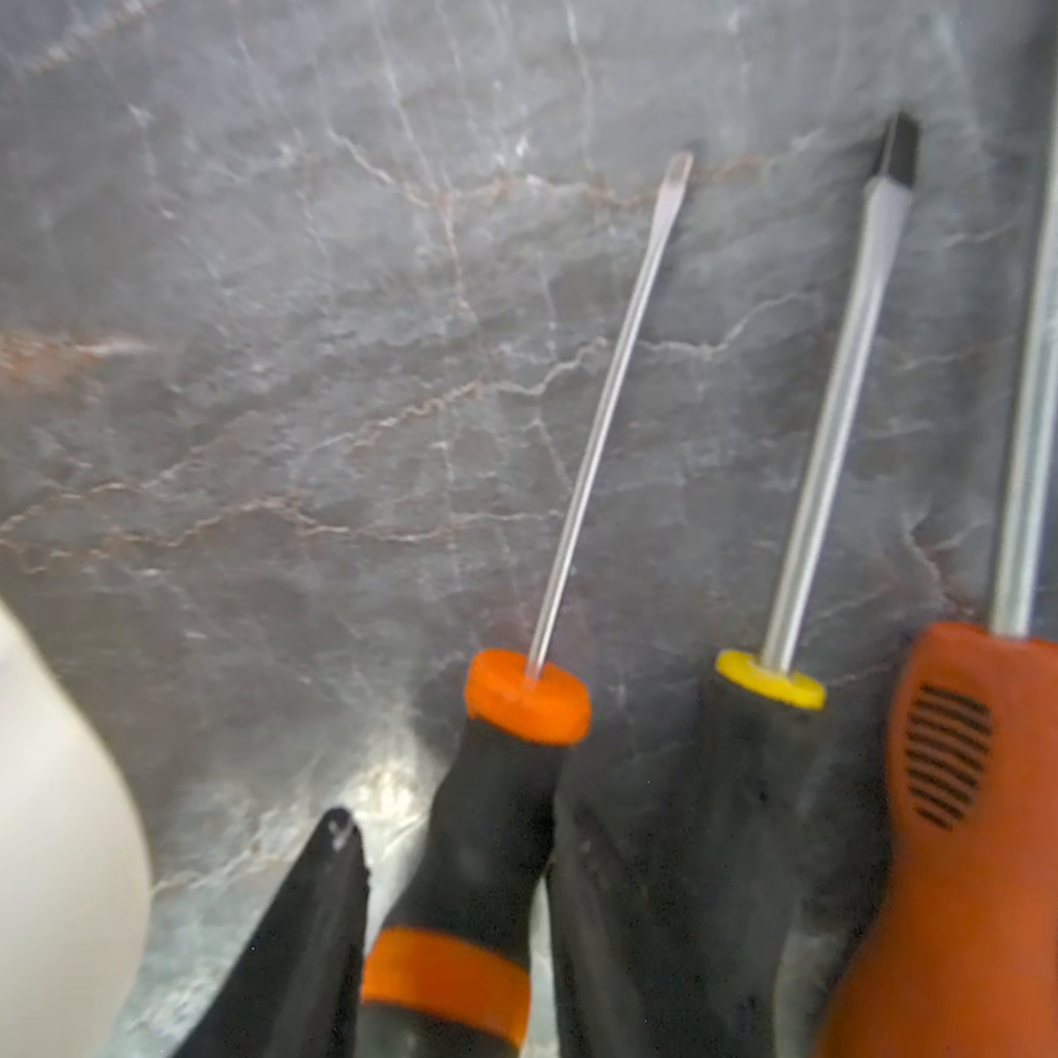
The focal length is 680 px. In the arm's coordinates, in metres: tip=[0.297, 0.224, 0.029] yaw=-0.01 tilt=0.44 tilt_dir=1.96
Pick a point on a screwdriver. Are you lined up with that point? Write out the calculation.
Screwdriver: pixel (442, 984)
Where the gripper would land: (453, 856)
Gap right in the picture ≈ 0.000 m
Gap up in the picture ≈ -0.012 m
Picture right, in the arm's axes = (cos(yaw), sin(yaw)) = (cos(-0.01), sin(-0.01)) = (1.000, -0.010)
Picture up, in the arm's axes = (-sin(yaw), cos(yaw)) = (0.010, 1.000)
Move = gap right * picture right + gap up * picture up = 0.000 * (1.000, -0.010) + (-0.012) * (0.010, 1.000) = (0.000, -0.012) m
New position = tip + move = (0.297, 0.224) + (0.000, -0.012) = (0.297, 0.212) m
Length of the move = sqrt(0.000^2 + (-0.012)^2) = 0.012 m
Lined up (within 0.02 m)? 0.012 < 0.02, so yes
